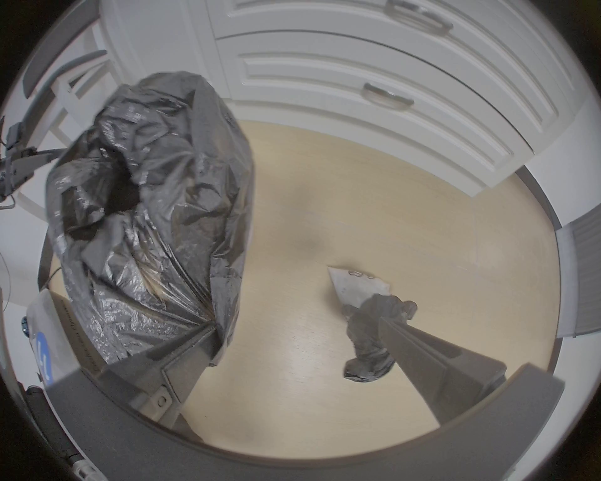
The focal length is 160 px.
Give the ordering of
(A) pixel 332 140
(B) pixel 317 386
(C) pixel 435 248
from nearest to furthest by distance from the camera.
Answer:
1. (B) pixel 317 386
2. (C) pixel 435 248
3. (A) pixel 332 140

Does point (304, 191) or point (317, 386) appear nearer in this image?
point (317, 386)

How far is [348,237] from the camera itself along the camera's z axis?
0.322 meters

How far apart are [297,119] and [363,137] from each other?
0.188 m

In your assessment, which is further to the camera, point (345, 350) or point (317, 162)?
point (317, 162)

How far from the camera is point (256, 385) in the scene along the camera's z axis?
23.4 centimetres

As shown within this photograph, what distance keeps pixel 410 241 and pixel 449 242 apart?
0.134 meters

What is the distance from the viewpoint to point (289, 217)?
1.094 ft

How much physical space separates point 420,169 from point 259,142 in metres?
0.467

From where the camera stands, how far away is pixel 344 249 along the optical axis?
31.5cm

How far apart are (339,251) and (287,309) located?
0.490ft

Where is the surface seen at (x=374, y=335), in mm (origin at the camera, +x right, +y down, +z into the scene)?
(76, 96, 142)

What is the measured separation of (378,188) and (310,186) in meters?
0.168

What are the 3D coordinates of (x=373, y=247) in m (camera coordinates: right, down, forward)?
(0.151, 0.013, 0.317)

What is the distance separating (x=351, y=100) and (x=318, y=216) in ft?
0.912

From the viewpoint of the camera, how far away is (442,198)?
36.0 cm

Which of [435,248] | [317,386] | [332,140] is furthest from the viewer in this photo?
[332,140]

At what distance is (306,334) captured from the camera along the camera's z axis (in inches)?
10.57

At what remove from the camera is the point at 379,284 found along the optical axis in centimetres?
25.4

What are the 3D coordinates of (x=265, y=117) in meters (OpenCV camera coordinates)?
(-0.103, -0.367, 0.403)

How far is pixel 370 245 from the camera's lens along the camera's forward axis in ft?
1.043

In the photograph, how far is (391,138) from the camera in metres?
0.338

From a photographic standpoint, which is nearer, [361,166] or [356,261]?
[356,261]
